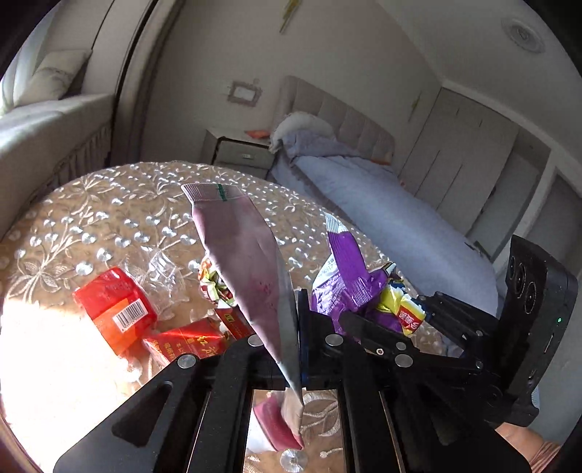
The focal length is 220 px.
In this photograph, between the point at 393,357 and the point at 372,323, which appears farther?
the point at 372,323

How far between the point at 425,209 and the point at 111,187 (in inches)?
87.29

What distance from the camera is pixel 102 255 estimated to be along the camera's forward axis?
0.664 feet

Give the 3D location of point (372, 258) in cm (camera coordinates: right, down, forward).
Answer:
(17.7, 3.2, 47.1)

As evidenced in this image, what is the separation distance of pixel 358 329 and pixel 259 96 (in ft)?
6.42

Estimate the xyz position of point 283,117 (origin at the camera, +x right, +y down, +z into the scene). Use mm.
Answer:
(-67, -1034, 1630)

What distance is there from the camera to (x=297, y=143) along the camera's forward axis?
4.862ft

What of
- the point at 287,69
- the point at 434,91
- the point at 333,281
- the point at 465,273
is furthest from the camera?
the point at 434,91

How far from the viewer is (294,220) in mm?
473

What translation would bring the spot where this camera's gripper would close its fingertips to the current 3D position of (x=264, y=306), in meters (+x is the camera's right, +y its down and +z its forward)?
(-0.010, -0.012, -0.052)

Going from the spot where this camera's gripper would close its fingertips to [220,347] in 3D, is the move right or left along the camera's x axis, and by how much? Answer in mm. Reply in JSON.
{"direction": "left", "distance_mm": 54}

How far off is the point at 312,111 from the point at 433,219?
1425 millimetres

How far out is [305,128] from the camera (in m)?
1.56

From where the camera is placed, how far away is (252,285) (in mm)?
79

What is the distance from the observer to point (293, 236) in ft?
1.36

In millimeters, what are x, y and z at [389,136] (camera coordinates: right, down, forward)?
(1316, -1450, 2565)

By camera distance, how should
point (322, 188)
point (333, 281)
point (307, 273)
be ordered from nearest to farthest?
point (333, 281)
point (307, 273)
point (322, 188)

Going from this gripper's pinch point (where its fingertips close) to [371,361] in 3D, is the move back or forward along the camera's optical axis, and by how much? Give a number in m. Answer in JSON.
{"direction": "back", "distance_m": 0.060}

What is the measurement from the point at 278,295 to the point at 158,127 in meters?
1.81

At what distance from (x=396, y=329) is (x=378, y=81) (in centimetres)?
282.2

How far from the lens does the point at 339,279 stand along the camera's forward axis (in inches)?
5.91

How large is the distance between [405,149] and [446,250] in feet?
8.92

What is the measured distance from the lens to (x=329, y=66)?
1623 mm

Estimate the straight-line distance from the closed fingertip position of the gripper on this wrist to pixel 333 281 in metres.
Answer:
0.04

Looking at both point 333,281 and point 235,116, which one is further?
point 235,116

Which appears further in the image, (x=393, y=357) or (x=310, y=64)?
(x=310, y=64)

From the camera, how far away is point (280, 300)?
0.09 meters
